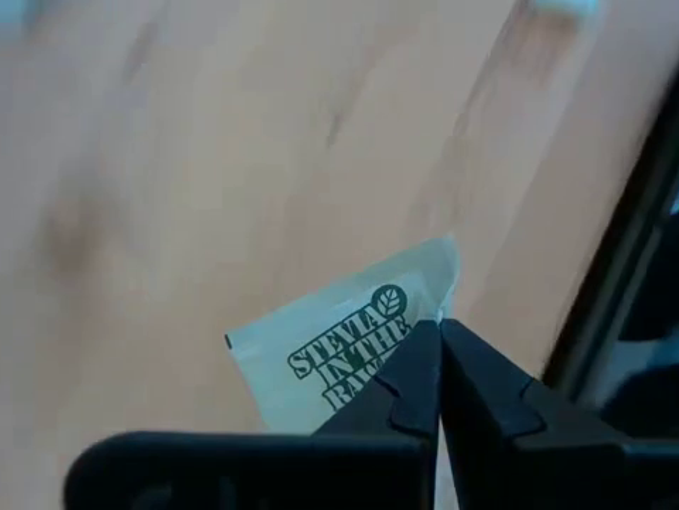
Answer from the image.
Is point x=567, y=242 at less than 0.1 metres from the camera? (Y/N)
N
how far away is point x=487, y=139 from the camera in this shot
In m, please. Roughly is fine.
0.22 metres
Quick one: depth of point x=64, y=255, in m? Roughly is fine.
0.20 metres
